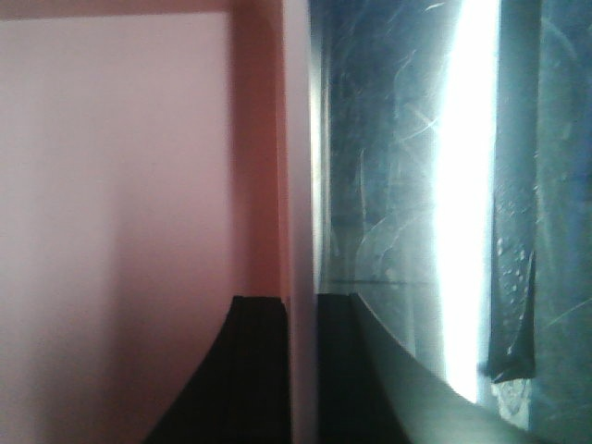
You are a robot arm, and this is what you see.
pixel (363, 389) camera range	75 mm
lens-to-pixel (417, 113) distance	188 mm
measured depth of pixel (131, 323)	178 mm
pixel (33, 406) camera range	174 mm
